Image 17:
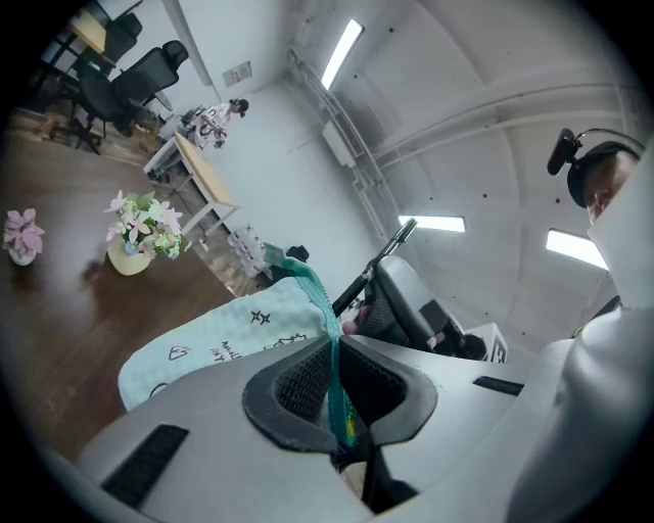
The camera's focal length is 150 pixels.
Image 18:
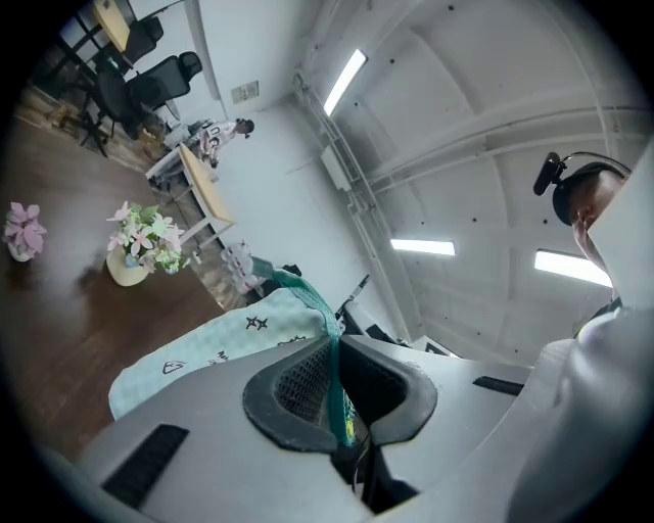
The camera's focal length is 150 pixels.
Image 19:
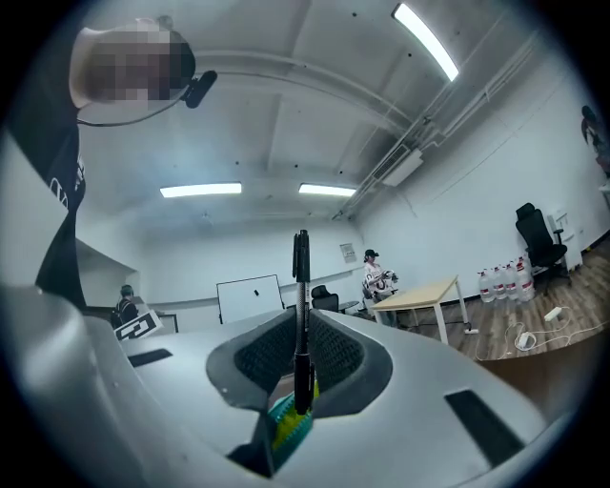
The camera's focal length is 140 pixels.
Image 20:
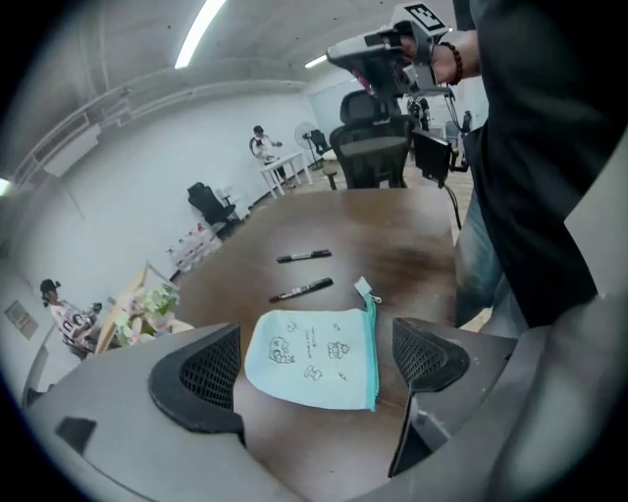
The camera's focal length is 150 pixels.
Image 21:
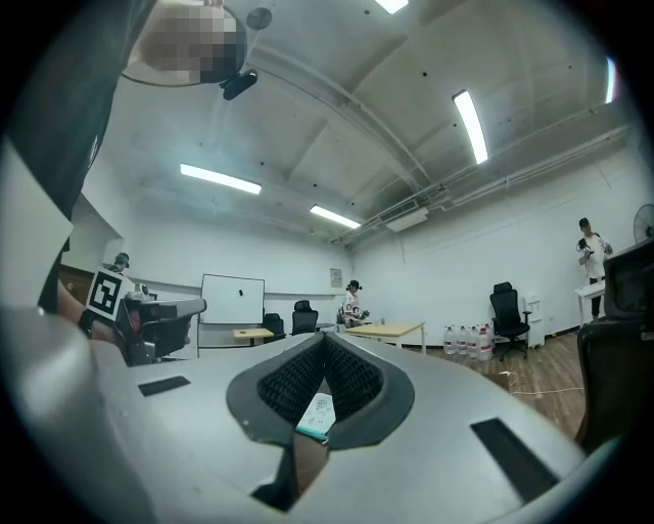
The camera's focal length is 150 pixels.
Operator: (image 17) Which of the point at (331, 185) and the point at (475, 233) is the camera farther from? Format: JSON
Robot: {"estimate": "point at (331, 185)"}
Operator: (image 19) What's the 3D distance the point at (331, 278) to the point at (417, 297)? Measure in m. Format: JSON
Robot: {"estimate_m": 2.36}
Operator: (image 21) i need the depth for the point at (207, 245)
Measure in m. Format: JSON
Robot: {"estimate_m": 2.83}
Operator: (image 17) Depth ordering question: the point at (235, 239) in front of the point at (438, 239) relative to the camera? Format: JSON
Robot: {"estimate": true}
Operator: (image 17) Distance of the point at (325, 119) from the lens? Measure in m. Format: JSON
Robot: {"estimate_m": 2.87}
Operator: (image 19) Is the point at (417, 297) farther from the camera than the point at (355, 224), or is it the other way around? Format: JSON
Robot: {"estimate": "point at (355, 224)"}
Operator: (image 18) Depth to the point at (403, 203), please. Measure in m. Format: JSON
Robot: {"estimate_m": 3.04}
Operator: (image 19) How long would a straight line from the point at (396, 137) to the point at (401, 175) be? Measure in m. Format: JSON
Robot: {"estimate_m": 0.81}
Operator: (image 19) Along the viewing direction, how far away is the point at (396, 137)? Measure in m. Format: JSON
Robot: {"estimate_m": 2.25}
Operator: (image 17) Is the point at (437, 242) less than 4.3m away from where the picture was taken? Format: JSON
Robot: {"estimate": true}
